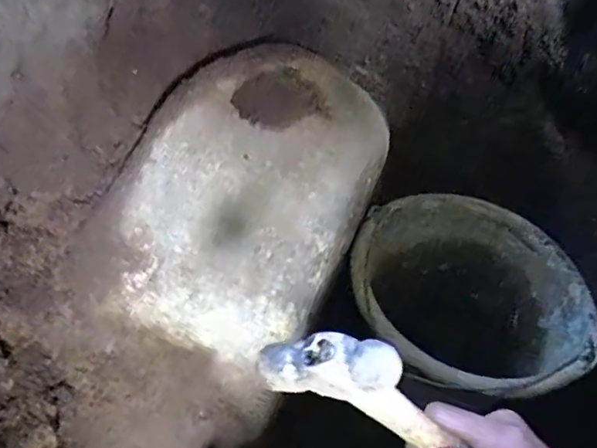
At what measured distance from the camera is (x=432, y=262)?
26.89 inches

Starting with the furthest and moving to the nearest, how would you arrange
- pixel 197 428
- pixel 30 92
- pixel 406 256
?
pixel 406 256 → pixel 197 428 → pixel 30 92

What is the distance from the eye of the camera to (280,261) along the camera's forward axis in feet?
1.671

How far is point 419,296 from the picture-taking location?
701 mm

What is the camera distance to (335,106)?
0.520 meters

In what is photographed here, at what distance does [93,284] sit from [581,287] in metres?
0.491

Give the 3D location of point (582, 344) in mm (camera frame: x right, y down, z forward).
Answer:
(272, 116, 530)

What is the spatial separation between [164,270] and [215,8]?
0.945 feet

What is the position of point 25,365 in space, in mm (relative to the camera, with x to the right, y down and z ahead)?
(-256, 134, 548)

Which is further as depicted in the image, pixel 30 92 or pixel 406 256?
pixel 406 256

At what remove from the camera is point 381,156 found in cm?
56.9

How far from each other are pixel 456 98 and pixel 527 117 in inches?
3.51

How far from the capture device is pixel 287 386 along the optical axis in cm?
27.7

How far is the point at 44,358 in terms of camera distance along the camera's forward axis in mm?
550

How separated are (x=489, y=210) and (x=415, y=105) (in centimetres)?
18.0

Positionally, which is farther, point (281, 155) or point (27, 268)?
point (27, 268)

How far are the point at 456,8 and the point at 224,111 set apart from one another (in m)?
0.307

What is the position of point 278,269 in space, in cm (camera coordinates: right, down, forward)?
(-1.7, 4.0, 50.9)

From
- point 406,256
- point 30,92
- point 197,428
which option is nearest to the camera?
point 30,92

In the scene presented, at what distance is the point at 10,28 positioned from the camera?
1.464 ft

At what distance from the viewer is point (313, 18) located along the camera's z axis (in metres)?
0.666

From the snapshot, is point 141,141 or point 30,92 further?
point 141,141

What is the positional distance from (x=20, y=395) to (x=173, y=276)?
0.164 metres
